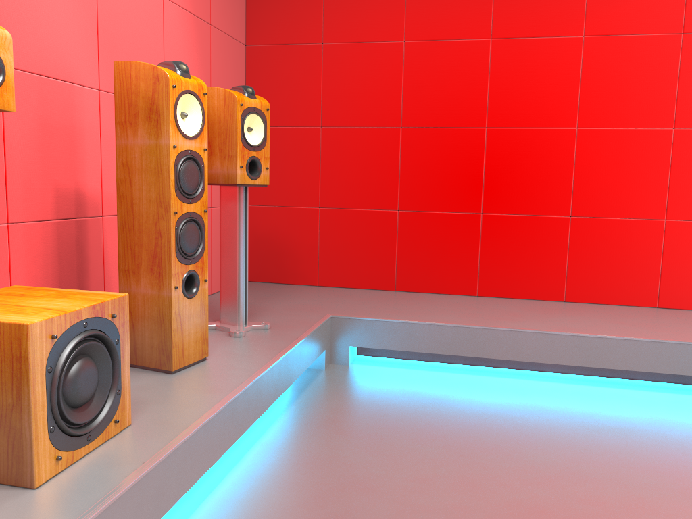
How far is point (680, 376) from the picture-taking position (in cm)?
286

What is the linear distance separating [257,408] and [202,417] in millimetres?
392

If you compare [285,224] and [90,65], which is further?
[285,224]

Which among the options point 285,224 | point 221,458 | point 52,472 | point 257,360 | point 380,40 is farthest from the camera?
point 285,224

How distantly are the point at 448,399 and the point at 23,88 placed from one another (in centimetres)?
199

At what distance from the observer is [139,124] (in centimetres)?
197

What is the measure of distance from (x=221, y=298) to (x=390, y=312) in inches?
35.6

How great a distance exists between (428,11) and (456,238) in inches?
52.6

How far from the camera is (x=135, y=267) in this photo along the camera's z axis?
2.04 m

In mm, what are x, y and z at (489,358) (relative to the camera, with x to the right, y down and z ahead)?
(731, 504, 3049)

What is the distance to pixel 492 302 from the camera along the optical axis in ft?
11.3

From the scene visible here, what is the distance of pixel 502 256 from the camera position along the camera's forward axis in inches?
140

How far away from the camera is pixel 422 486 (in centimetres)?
182

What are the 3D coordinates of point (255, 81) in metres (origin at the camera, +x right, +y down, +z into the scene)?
(-0.57, -1.12, 3.77)

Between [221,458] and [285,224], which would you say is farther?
[285,224]

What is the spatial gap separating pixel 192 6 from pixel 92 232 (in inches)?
54.7

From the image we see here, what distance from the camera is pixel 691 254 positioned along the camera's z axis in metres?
3.33

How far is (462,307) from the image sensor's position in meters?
3.27

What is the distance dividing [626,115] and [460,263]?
1227 mm

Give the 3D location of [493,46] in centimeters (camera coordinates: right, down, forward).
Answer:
(85, -122, 343)

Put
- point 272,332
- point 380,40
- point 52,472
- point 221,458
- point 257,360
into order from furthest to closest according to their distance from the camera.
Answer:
1. point 380,40
2. point 272,332
3. point 257,360
4. point 221,458
5. point 52,472

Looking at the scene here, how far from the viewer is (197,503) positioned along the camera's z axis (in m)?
1.70

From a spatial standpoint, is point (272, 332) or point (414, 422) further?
point (272, 332)
